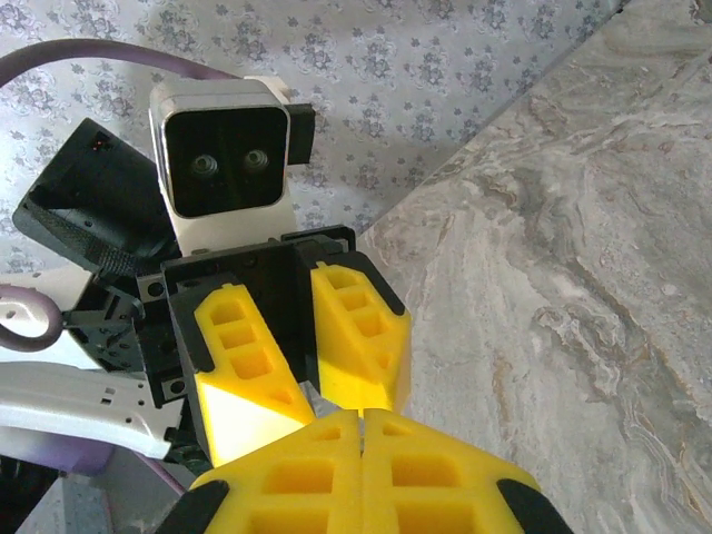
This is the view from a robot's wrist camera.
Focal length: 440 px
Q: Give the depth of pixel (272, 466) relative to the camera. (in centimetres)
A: About 7.0 centimetres.
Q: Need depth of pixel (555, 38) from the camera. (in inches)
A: About 25.9 inches.
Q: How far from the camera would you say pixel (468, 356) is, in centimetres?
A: About 44.2 centimetres.
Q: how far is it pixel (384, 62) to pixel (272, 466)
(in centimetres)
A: About 62.9 centimetres.
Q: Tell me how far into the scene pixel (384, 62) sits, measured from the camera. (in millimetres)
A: About 609 millimetres.
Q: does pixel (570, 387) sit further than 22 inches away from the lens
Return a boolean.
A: False
